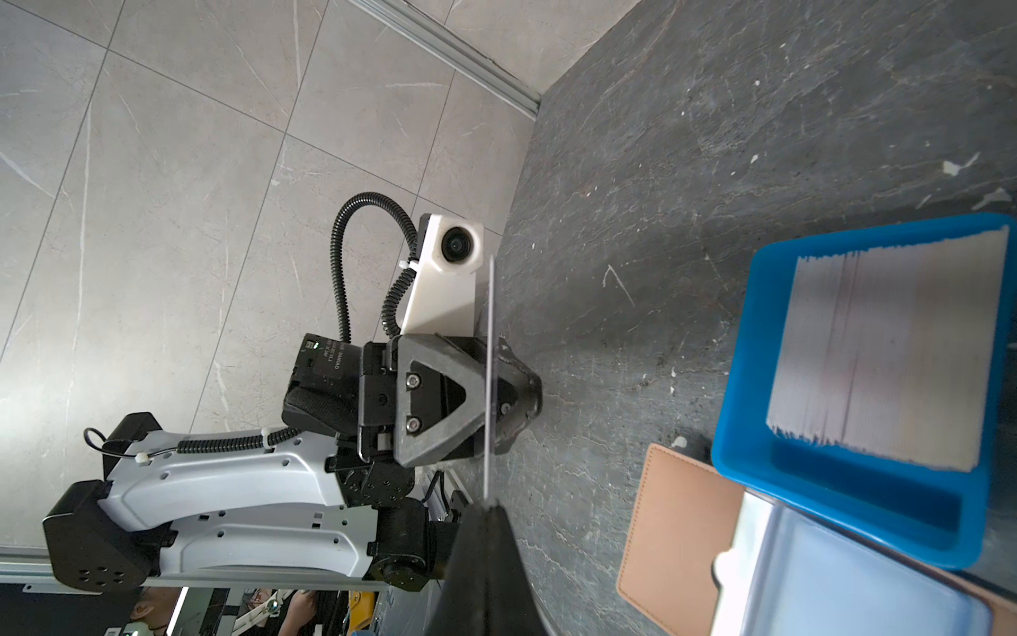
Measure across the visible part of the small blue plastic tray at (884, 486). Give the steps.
Real size ≈ 13.2 cm
Edges: (843, 526), (883, 227)
Size in pixels = √((883 − 843)² + (526 − 227)²) = 302 px
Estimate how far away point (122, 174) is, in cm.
55.1
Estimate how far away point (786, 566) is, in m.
0.195
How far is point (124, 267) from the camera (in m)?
0.557
